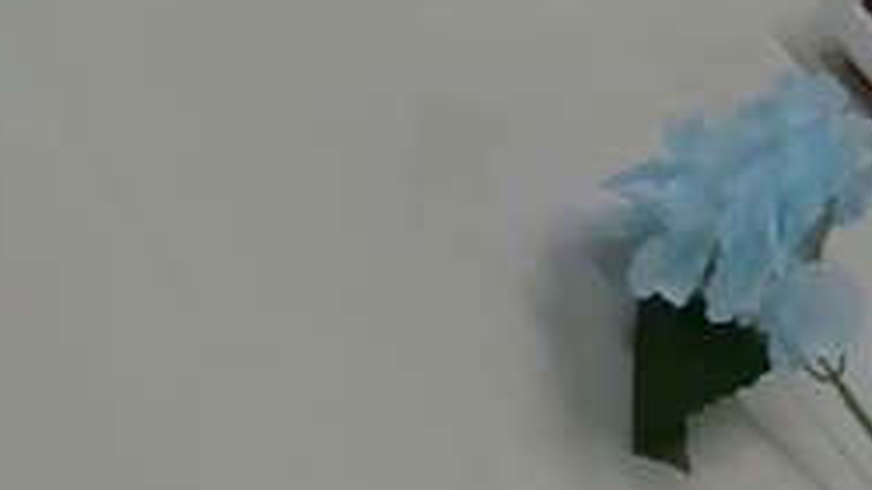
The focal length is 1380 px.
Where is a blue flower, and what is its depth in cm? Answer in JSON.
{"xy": [754, 218], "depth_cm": 48.6}
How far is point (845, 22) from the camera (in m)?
0.78
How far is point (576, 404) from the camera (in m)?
0.51
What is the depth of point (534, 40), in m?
0.66
